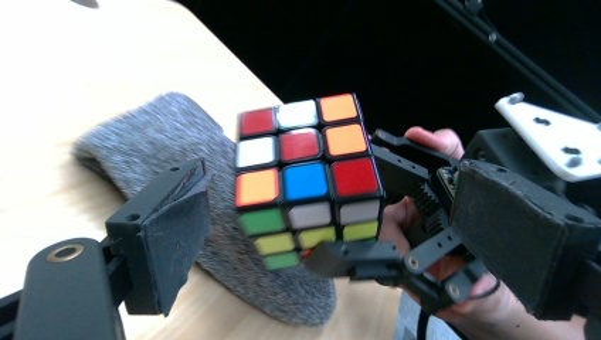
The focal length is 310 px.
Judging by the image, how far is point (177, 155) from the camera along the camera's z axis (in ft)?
0.641

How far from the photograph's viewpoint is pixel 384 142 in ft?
0.671

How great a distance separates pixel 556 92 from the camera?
3.280 ft

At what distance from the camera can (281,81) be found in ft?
4.500

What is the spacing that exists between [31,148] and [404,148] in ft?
0.788

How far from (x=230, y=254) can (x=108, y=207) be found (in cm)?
8.4

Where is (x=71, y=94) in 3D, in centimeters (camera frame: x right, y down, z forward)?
(-18.4, -6.1, 24.6)

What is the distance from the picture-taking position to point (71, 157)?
206 millimetres

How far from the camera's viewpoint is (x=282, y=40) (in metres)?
1.311

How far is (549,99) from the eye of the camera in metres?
1.011

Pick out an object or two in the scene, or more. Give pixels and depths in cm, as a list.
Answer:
- grey woolly cloth [162, 142]: 19.9 cm
- scrambled colour cube [308, 176]: 12.5 cm

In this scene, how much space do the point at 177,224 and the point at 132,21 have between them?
1.419ft

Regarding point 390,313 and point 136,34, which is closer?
point 390,313

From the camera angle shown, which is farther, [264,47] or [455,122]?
[264,47]

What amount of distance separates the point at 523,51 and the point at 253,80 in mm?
983

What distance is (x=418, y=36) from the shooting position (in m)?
1.107

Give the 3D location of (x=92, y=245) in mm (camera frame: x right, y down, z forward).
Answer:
(-46, 17, 67)

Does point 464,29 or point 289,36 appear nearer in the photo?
point 464,29
